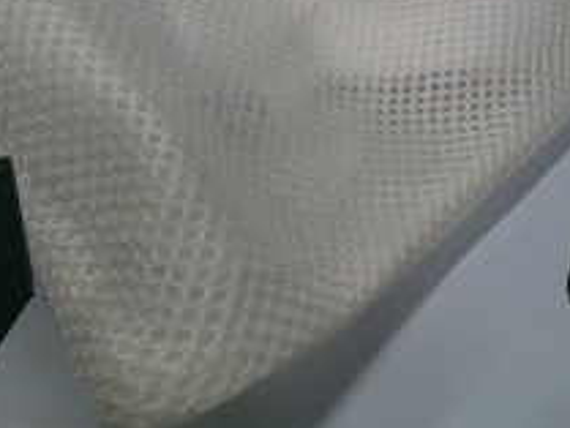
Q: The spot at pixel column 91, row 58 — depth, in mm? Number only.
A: 135
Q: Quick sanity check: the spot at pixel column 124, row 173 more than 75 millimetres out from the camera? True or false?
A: true
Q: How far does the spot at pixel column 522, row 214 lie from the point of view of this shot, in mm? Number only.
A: 192
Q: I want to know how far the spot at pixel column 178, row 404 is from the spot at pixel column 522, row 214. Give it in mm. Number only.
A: 132
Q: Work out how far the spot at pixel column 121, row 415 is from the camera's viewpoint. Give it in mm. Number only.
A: 107
